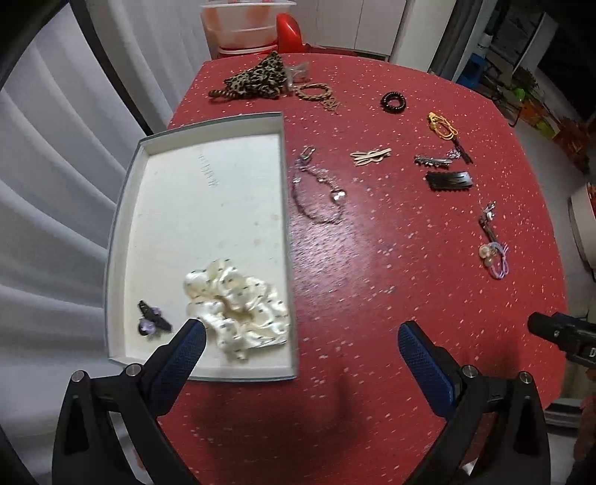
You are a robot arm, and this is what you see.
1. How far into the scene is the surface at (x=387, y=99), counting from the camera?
11.9 in
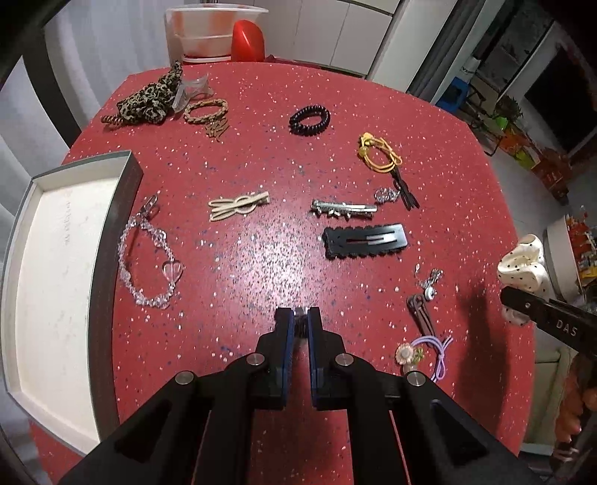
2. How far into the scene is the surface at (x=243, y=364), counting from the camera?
2.8 in
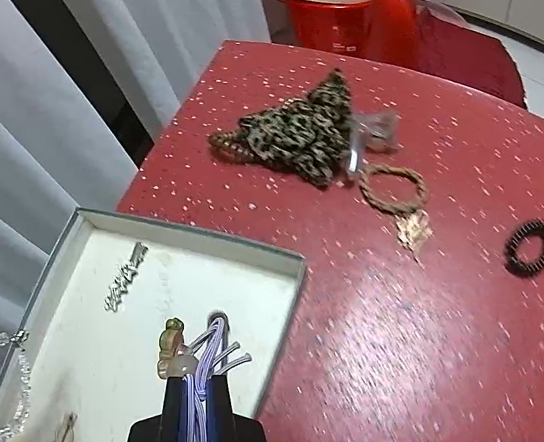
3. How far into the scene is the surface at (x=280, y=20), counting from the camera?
46.7 in
